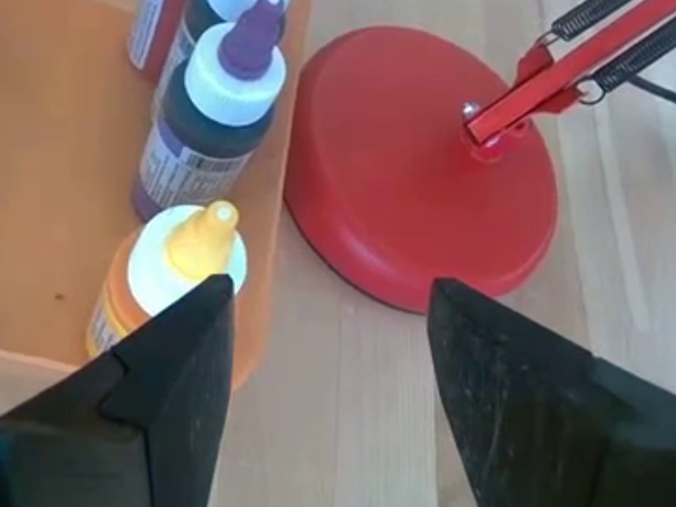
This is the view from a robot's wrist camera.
Moving at the same steady speed straight from the camera, which could the gripper reach first, the red desk lamp seen at (427,187) or the yellow bottle seen at (170,274)?
the yellow bottle
If you listed the objects in the order a Hebrew reader scans a line, which comes last, the yellow bottle seen at (170,274) or the red desk lamp seen at (427,187)?
the yellow bottle
If I tell the robot to shift its gripper leftward in the camera frame, will that help it reach the red desk lamp seen at (427,187)?
no
If detections are sorted by top-left-origin y in descending order, which comes first, the red desk lamp seen at (427,187) or the yellow bottle seen at (170,274)?
the yellow bottle
If a horizontal line sweeps down the photo from its top edge, which would it touch first, the yellow bottle seen at (170,274) or the red desk lamp seen at (427,187)?
the red desk lamp
